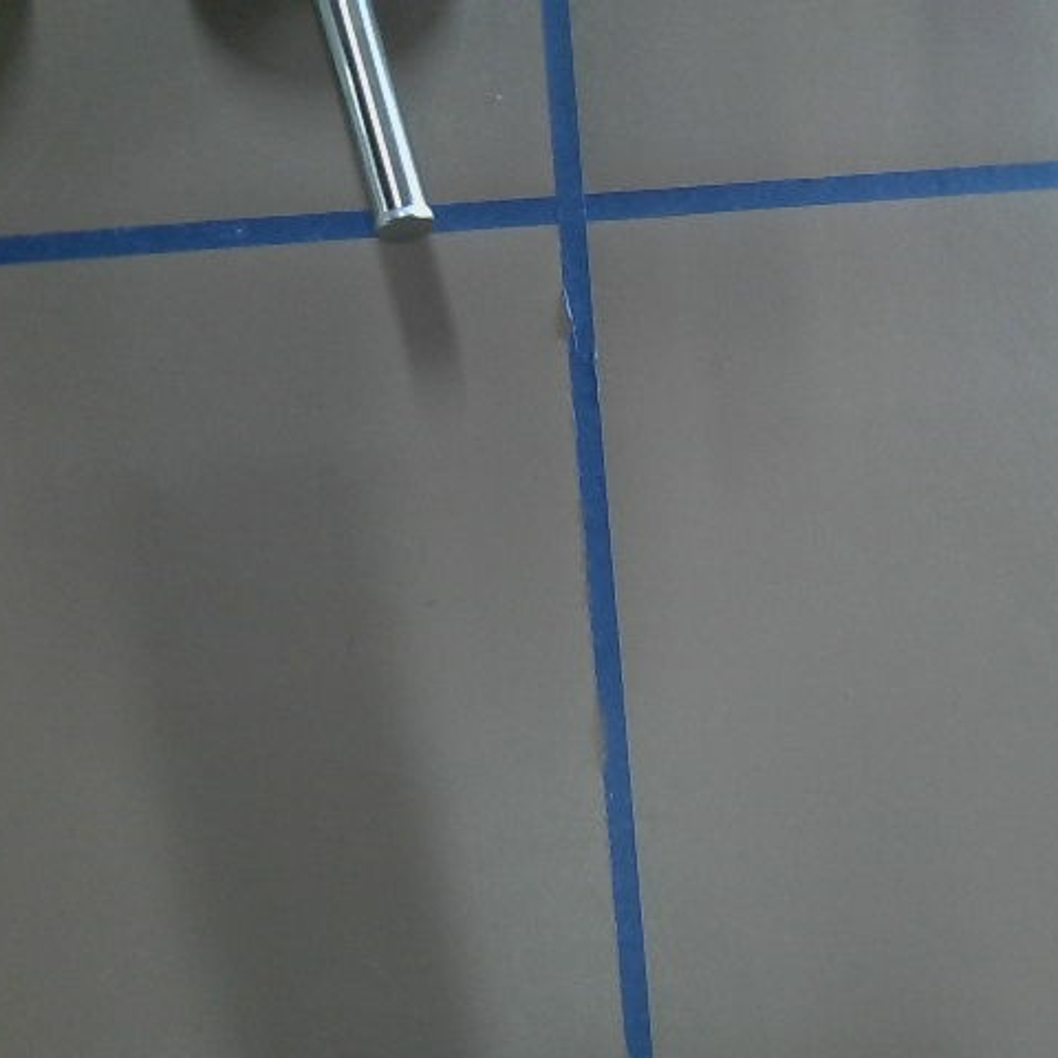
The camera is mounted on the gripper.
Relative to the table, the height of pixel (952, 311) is 0 millimeters.
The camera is 373 millimeters above the table.
